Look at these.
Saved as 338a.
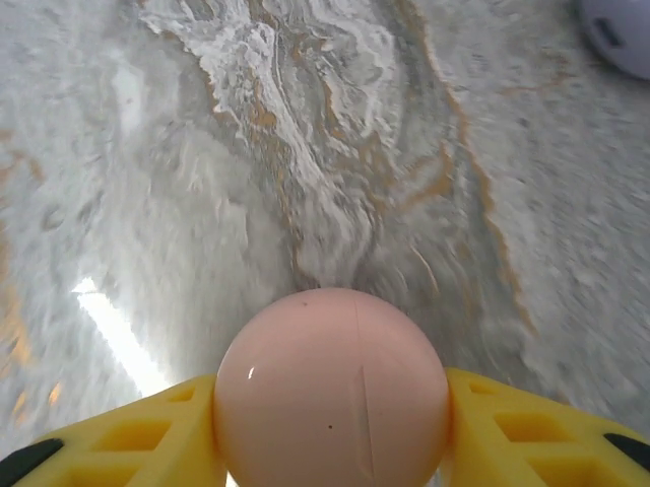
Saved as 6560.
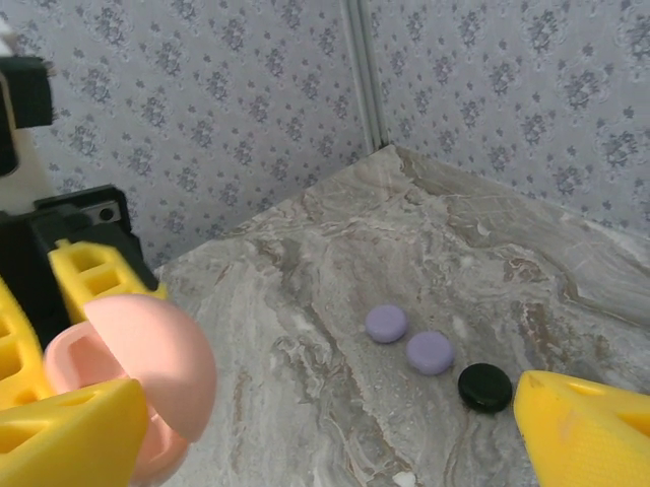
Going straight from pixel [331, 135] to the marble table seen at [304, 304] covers 444 mm.
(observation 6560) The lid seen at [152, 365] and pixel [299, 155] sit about 767 mm from each other.
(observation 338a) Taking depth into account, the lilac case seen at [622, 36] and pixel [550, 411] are 90 mm apart.
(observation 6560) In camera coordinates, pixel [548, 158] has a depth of 570 mm.
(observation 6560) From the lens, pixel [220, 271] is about 646 mm away.
